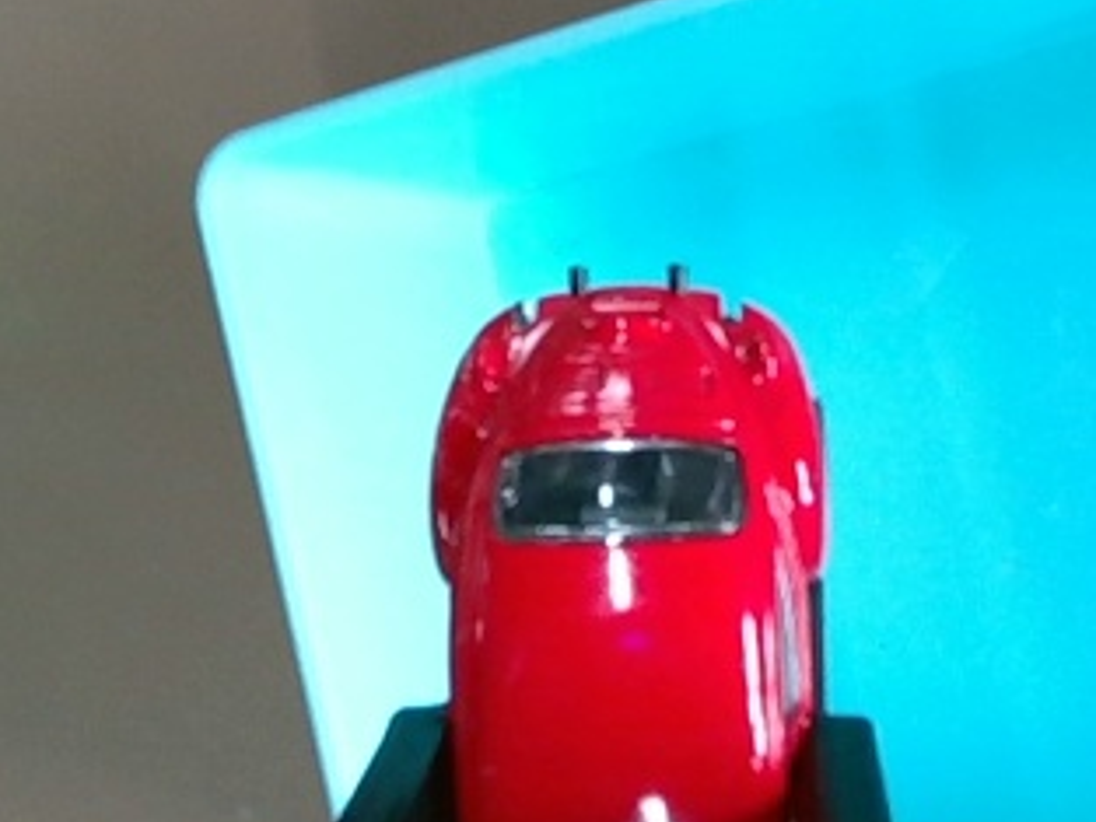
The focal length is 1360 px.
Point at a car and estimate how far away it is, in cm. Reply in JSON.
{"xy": [632, 431], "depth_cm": 13.8}
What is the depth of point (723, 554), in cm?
13.7
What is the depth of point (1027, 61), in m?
0.30
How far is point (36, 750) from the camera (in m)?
0.40
